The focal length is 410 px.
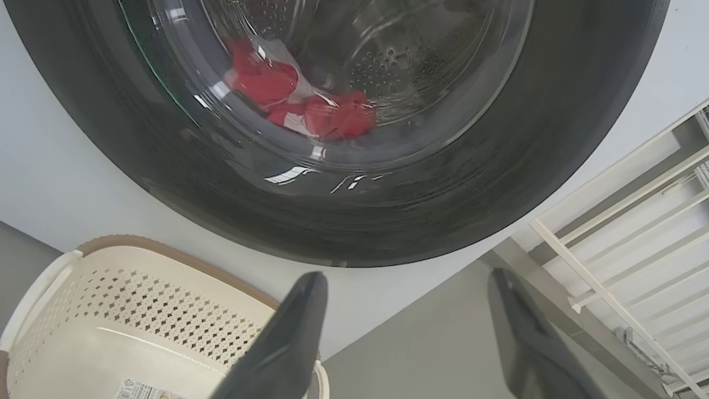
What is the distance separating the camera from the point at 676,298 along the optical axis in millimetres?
1632

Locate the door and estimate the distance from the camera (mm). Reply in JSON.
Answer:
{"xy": [581, 134], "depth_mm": 333}

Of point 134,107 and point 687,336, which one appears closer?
point 134,107

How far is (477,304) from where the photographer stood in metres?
1.278

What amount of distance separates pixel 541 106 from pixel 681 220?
1601mm

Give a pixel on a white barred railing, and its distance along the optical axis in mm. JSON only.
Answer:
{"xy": [705, 258], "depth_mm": 1499}

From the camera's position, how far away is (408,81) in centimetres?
44.0

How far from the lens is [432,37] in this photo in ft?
1.359

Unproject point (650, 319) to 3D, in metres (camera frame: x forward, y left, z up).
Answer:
(1.708, -1.422, -0.571)

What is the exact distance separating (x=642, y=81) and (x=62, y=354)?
68.3cm

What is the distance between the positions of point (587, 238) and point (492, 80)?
150.0 cm

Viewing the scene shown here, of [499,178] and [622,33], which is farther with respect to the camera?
[499,178]

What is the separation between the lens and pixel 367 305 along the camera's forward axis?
55.0 cm

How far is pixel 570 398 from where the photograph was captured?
0.186 feet

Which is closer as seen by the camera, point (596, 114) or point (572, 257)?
point (596, 114)

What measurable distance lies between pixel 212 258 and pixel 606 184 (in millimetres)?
1530

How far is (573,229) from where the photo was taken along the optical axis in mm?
1619

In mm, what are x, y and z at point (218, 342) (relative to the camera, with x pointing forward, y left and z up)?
(566, 188, -200)

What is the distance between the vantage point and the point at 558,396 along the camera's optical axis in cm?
5.8
